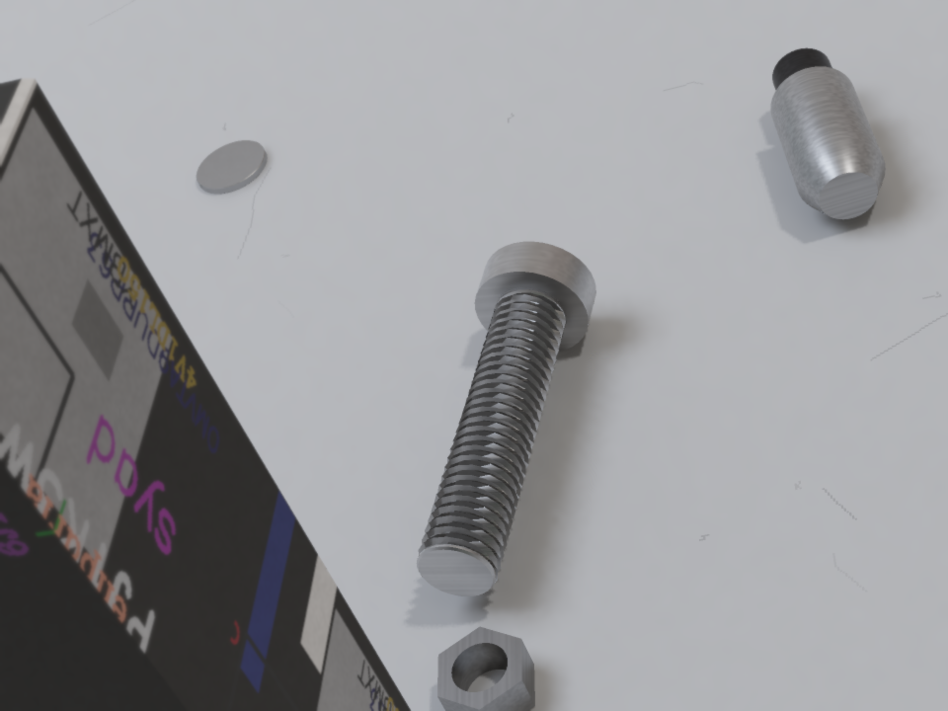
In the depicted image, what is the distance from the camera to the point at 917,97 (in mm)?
415

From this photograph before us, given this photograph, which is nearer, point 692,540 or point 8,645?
point 8,645

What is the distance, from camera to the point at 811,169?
0.384 meters

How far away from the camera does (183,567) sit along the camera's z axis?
194 millimetres

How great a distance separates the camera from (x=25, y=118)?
0.177 m

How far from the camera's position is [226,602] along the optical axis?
202 millimetres

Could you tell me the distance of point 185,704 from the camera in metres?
0.189

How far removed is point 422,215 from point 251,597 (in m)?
0.242

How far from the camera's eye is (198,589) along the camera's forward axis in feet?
0.645

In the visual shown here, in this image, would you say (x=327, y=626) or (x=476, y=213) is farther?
(x=476, y=213)

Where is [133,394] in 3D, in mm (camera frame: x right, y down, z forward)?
(-36, 4, 189)

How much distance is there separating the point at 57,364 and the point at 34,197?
0.65 inches

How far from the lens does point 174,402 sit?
19.8 centimetres

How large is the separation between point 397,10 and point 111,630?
35.7 centimetres

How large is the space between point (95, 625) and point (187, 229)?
29.9 cm

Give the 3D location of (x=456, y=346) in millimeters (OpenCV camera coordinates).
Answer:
(-4, -2, 405)

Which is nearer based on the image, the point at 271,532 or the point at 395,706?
the point at 271,532
